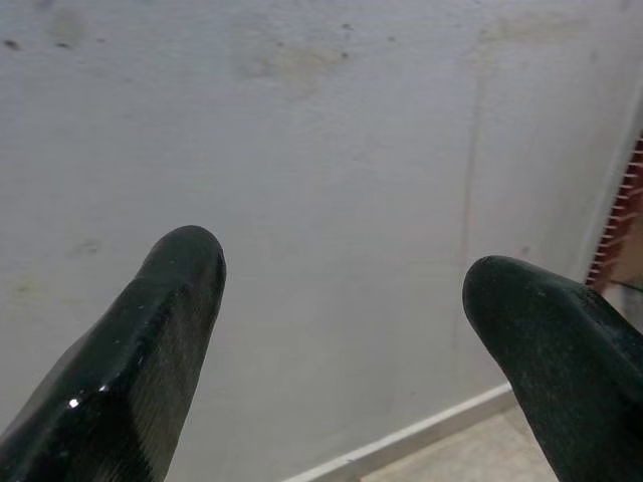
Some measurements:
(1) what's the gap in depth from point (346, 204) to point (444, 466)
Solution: About 35.7 centimeters
